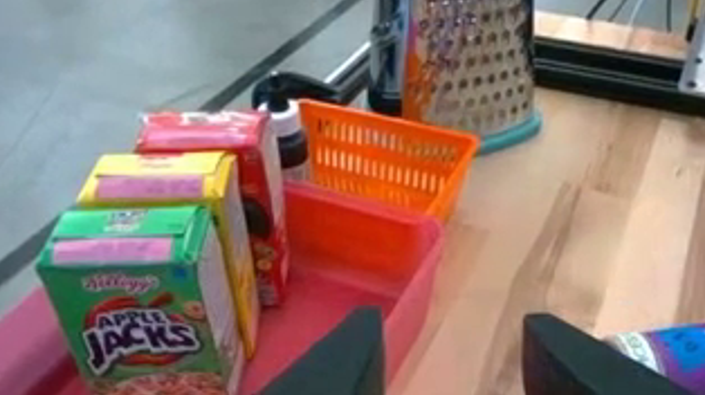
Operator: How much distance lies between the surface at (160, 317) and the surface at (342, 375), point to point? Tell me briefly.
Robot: Around 285 mm.
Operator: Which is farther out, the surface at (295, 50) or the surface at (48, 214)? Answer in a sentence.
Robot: The surface at (295, 50) sits farther back.
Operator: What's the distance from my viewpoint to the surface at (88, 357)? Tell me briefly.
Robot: Maybe 367 mm.
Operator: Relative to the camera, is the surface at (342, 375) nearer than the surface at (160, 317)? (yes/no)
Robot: Yes.
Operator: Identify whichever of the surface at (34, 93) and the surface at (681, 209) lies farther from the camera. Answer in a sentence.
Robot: The surface at (34, 93) is further away.
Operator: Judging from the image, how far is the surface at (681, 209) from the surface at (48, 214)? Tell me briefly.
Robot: Approximately 1801 mm.
